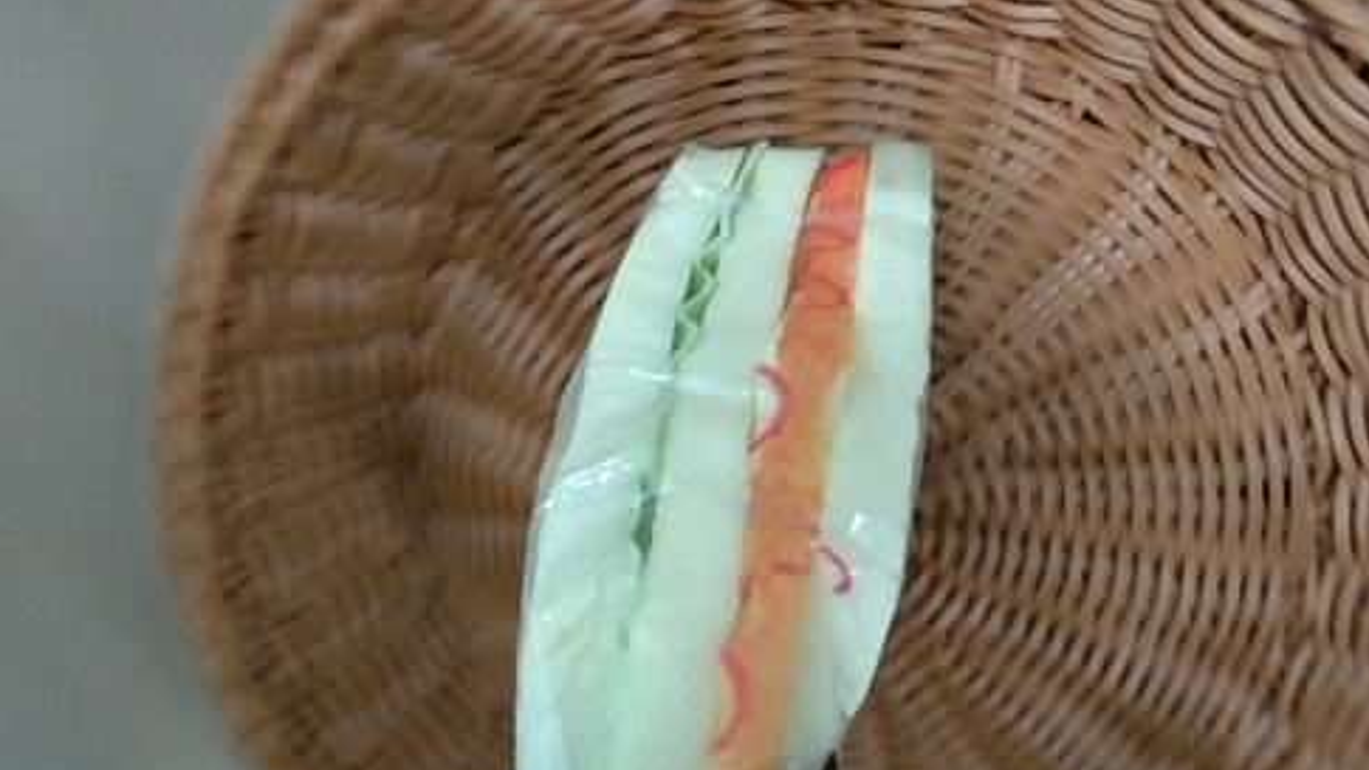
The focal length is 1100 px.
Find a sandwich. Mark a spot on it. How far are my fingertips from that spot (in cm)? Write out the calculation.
Where the fingertips would meet: at (691, 760), depth ≈ 16.3 cm
Sandwich: at (726, 565), depth ≈ 14.1 cm
Forward = object depth − fingertip depth = 14.1 − 16.3 = -2.2 cm
Right of the fingertips ≈ 0.6 cm
Down from the fingertips ≈ -3.2 cm
Total distance = √(forward² + right² + down²) = √((-2.2)² + 0.6² + (-3.2)²) = 3.9 cm
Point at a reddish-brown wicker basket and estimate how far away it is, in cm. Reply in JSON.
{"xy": [1220, 424], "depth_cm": 23.7}
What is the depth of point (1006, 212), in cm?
23.8
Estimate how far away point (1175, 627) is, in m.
0.25
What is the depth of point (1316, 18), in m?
0.18
